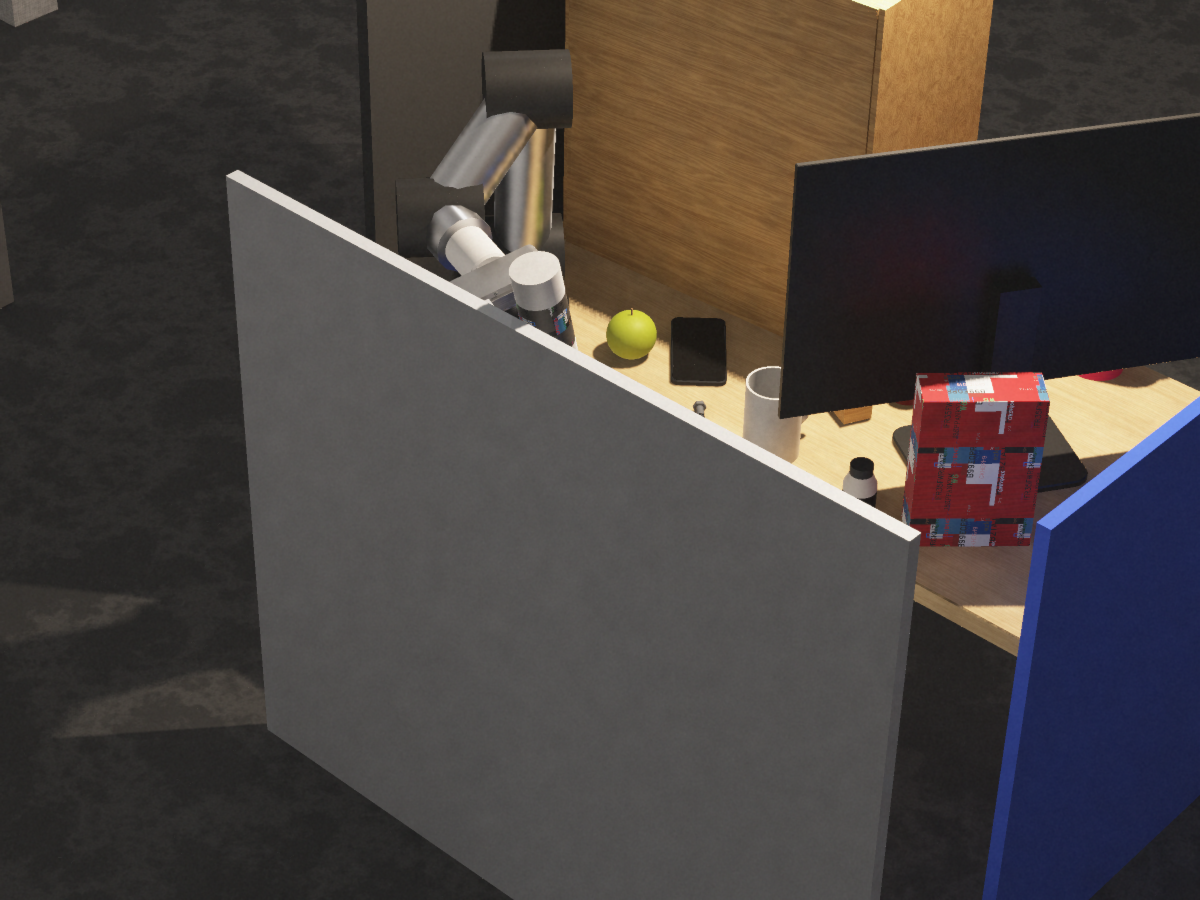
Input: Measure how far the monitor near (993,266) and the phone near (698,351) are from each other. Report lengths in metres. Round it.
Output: 0.5
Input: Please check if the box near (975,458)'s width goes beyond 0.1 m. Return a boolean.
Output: true
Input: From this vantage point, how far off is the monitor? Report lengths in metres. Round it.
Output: 3.3
